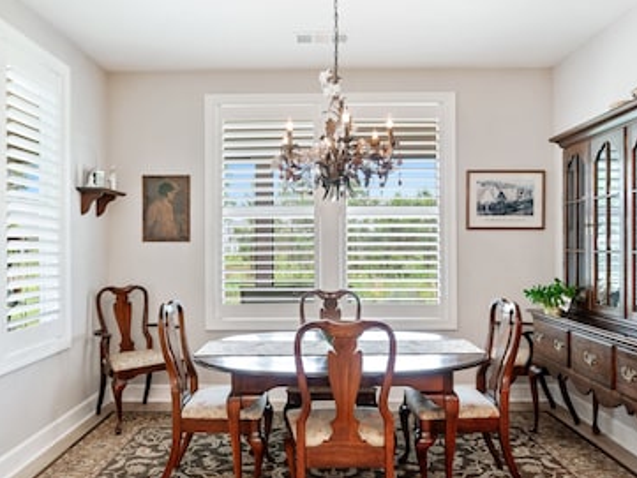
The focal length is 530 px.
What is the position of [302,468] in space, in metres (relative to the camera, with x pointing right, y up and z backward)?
(-0.07, -0.98, -2.23)

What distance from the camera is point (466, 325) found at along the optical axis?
14.5 ft

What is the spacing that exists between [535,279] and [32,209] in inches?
149

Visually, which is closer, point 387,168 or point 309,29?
point 387,168

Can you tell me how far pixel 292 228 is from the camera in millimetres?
4448

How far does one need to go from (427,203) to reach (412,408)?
2.09m

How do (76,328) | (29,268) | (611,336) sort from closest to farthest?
1. (611,336)
2. (29,268)
3. (76,328)

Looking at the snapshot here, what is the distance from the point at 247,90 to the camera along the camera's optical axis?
448cm

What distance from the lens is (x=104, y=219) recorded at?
14.4 ft

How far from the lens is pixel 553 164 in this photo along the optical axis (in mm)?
4476

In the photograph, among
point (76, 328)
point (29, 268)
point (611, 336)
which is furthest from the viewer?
point (76, 328)

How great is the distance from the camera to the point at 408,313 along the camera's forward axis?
442 cm

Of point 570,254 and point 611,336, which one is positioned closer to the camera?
point 611,336

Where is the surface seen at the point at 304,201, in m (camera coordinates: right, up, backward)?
(-0.12, 0.30, -4.45)

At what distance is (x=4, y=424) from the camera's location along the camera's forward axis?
293cm

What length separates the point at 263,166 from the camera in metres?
4.46

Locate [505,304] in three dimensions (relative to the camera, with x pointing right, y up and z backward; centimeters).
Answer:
(99, -35, -284)

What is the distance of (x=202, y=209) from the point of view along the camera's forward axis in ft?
14.6

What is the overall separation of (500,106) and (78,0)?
323cm

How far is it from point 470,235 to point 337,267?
113 centimetres

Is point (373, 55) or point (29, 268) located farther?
point (373, 55)

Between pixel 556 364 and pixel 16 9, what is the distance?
3806 mm

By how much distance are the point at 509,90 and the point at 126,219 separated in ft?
11.1
